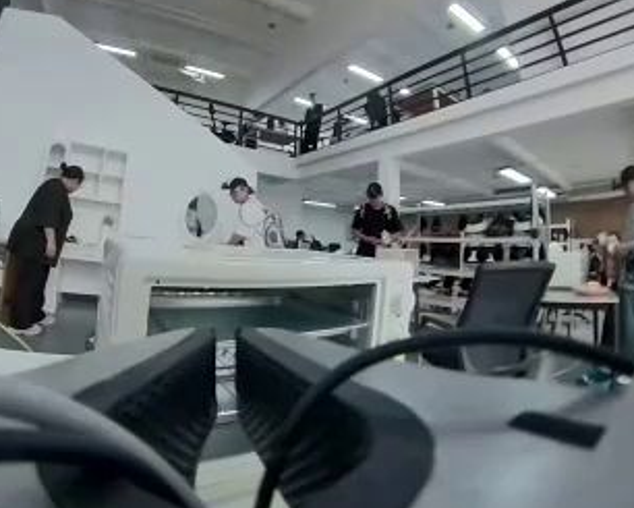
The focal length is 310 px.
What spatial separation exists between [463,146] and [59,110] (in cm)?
515.3

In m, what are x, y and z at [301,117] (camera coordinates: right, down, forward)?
(-0.244, -3.068, 6.683)

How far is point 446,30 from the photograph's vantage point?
14.859 feet

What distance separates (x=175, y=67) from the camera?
5.093 m

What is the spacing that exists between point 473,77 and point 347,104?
7.484 ft

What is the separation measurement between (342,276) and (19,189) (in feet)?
12.334

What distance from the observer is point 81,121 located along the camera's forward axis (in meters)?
2.658

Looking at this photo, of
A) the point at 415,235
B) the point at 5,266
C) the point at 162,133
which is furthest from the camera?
the point at 415,235

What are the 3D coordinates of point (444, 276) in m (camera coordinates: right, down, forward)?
(1.815, 0.363, 4.667)

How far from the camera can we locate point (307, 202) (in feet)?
21.775

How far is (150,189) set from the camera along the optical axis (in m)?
3.343

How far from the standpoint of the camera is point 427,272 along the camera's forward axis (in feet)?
15.164

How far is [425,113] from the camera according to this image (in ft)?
14.266

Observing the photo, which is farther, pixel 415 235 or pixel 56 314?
pixel 415 235

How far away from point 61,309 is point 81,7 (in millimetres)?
5621

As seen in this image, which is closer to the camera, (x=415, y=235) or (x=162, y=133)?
(x=162, y=133)

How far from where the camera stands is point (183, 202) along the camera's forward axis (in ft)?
12.051
